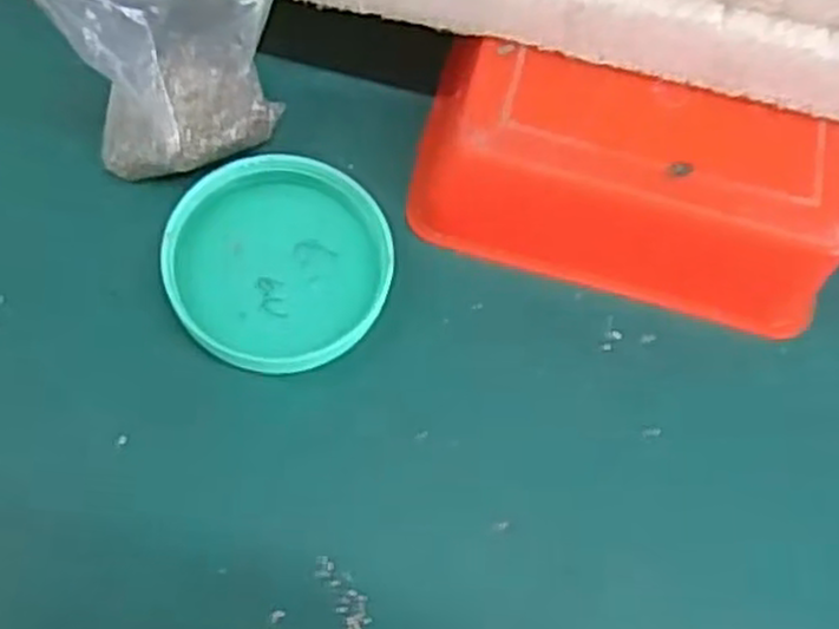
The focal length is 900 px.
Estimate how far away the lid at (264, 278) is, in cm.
27.2
